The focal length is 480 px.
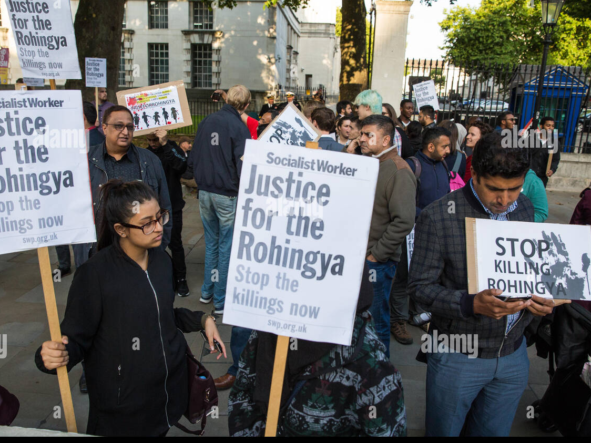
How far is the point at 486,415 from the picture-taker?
252 centimetres

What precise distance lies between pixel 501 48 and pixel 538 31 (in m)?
3.85

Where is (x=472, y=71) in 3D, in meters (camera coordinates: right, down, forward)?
(4.81, -4.07, 13.08)

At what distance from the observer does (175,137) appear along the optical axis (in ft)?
46.3

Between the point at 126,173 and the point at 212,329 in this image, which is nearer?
the point at 212,329

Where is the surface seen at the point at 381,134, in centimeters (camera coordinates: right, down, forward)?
(70, -70, 388)

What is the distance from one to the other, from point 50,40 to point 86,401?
2870 mm

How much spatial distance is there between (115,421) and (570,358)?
2.62 metres

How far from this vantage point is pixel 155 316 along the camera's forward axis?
2.40m

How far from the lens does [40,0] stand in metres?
3.65

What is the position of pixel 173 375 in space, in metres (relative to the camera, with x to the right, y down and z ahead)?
(-0.64, 0.82, 2.50)

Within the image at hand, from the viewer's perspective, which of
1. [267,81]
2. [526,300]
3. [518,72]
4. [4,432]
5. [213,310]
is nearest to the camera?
[4,432]

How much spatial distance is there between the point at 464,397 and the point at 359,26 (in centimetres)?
1571

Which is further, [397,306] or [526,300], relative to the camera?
[397,306]

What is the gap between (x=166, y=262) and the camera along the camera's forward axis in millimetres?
2586

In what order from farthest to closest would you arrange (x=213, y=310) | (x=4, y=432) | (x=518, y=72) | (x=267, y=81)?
(x=267, y=81), (x=518, y=72), (x=213, y=310), (x=4, y=432)

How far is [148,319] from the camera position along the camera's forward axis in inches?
93.3

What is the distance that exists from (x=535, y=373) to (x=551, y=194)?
10.3 meters

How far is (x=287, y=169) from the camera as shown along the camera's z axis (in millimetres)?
1852

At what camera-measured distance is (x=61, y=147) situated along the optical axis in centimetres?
240

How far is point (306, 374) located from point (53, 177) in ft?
5.23

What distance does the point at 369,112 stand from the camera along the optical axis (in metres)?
6.03

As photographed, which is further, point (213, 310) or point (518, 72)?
point (518, 72)
